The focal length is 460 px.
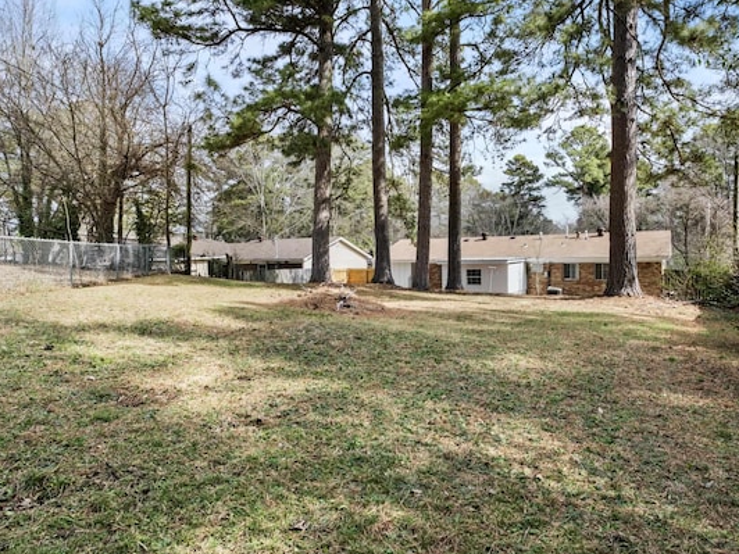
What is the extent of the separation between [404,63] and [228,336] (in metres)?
12.7

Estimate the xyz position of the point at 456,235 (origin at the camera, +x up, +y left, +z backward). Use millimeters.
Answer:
(1320, -2762, -14502)

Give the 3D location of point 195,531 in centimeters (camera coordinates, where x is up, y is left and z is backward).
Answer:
(-109, 74, -205)

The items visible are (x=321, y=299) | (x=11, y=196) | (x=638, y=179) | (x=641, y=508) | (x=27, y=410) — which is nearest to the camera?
(x=641, y=508)

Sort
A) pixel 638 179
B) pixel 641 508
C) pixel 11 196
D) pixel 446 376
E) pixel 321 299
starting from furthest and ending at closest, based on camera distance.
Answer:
pixel 11 196 → pixel 638 179 → pixel 321 299 → pixel 446 376 → pixel 641 508

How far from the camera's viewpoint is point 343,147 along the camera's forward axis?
16050 millimetres

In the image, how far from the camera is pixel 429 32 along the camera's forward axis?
11459 millimetres

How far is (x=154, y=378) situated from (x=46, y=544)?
206 cm

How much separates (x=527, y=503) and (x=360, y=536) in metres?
0.83

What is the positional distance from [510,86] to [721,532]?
31.2 feet

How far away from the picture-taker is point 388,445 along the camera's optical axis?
2847 mm

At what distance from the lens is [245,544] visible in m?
1.95

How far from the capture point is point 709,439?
285cm

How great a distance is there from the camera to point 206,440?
2888 mm

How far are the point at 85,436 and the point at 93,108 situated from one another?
13857 millimetres

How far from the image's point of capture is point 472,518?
6.88 ft

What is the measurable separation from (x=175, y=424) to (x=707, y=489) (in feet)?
10.1

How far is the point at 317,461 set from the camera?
2.65 meters

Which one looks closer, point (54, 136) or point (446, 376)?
point (446, 376)

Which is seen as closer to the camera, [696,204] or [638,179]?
[638,179]

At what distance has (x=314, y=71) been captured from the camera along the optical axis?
14.0 m

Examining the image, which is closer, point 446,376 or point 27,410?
point 27,410

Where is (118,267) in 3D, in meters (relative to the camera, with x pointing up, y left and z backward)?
(0.25, 6.32, -12.14)
